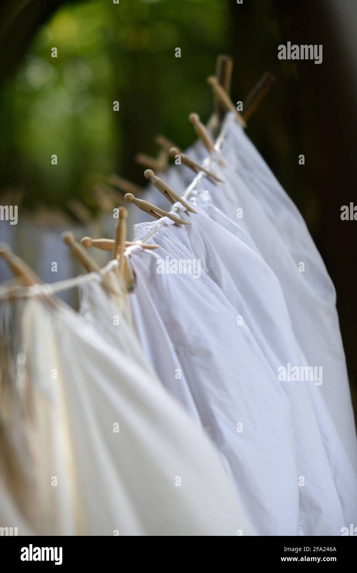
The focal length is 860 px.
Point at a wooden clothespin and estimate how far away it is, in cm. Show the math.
Pixel: (111, 243)
Edges: (80, 242), (158, 246)
Size in pixels = sqrt((158 - 80)^2 + (246 - 242)^2) = 78 px
True size: about 10.0 cm
Depth = focal length * true size / size in pixels = 860 * 10.0 / 78 = 110.3 cm
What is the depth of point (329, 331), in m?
1.321
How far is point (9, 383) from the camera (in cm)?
91.5
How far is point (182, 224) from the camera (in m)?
1.135
